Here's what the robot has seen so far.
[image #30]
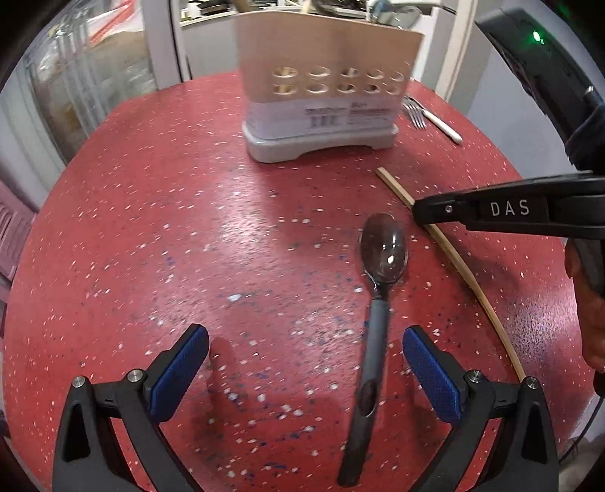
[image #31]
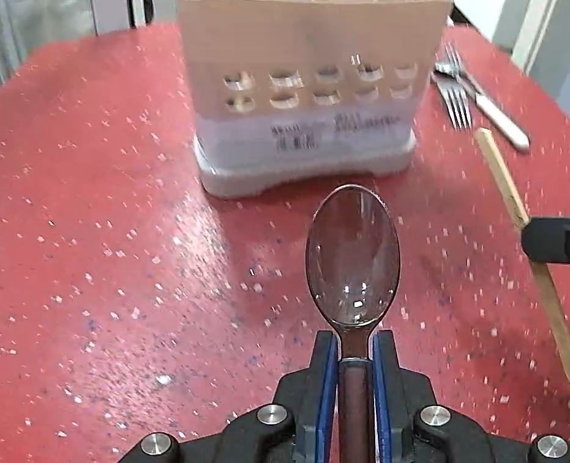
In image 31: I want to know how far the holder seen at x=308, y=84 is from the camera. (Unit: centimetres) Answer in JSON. {"estimate_cm": 19.4}
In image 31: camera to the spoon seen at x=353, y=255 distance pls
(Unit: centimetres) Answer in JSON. {"estimate_cm": 12.8}
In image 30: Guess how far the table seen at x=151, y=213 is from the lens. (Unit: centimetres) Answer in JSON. {"estimate_cm": 16.1}
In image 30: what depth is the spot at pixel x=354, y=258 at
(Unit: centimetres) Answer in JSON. {"estimate_cm": 14.5}
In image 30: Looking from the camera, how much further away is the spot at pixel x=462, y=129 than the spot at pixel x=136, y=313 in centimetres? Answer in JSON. {"estimate_cm": 15.4}
